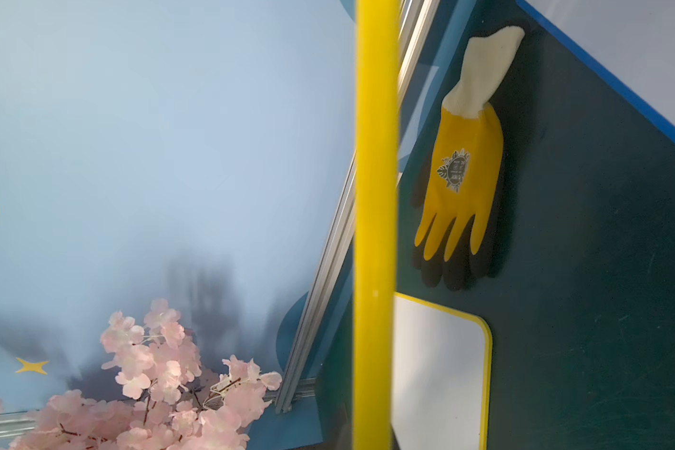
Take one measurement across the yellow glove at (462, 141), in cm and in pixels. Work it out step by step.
Physical size ~ 6.9 cm
Opposite edges: (437, 136), (502, 149)
Size in pixels = sqrt((502 - 437)**2 + (149 - 136)**2) = 66 px
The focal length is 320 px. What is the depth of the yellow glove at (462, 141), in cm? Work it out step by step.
Distance = focal length * physical size / size in pixels = 320 * 6.9 / 66 = 33.5 cm
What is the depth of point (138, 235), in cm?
47.4
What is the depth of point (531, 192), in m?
0.281
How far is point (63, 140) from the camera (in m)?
0.372
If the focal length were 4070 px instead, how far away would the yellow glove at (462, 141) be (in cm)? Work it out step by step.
Distance = focal length * physical size / size in pixels = 4070 * 6.9 / 66 = 425.5 cm
